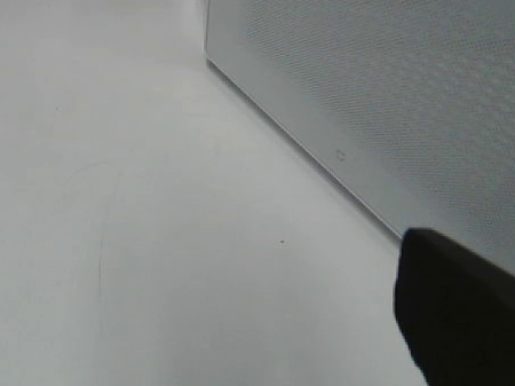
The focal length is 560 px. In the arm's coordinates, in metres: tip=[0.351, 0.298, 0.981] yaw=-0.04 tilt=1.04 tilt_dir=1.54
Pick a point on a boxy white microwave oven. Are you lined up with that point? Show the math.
Boxy white microwave oven: pixel (383, 31)
Spot straight below the gripper: below the picture
Gap right in the picture ≈ 0.126 m
Gap up in the picture ≈ 0.228 m
Picture right, in the arm's axes = (cos(yaw), sin(yaw)) = (cos(-0.04), sin(-0.04)) = (0.999, -0.040)
Picture up, in the arm's axes = (-sin(yaw), cos(yaw)) = (0.040, 0.999)
Move = gap right × picture right + gap up × picture up = 0.126 × (0.999, -0.040) + 0.228 × (0.040, 0.999) = (0.135, 0.223) m
Goal = tip + move = (0.351, 0.298) + (0.135, 0.223) = (0.486, 0.521) m
Distance to move = √(0.135² + 0.223²) = 0.261 m
Lined up (within 0.02 m)? 0.261 ≥ 0.02, so no
